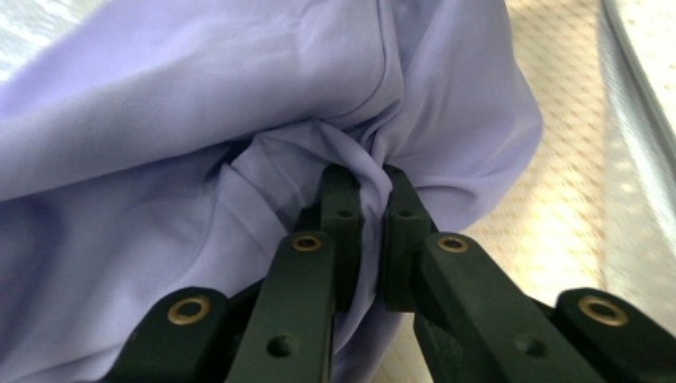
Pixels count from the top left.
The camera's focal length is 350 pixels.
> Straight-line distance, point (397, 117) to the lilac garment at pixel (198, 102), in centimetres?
5.7 centimeters
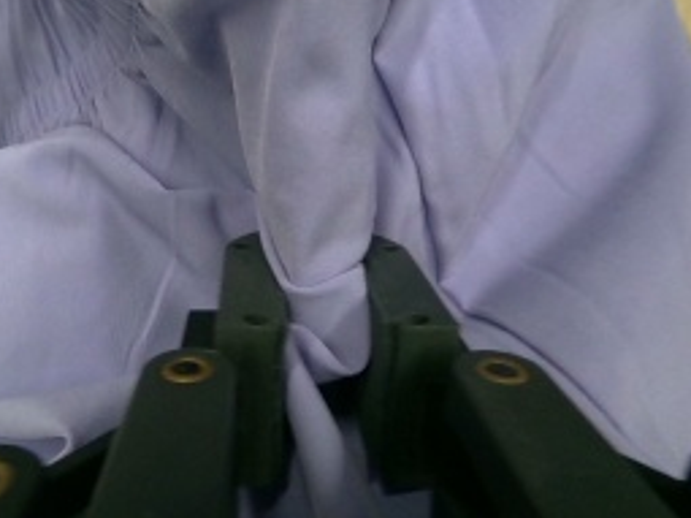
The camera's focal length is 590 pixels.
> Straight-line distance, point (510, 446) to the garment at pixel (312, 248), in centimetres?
3.5 centimeters
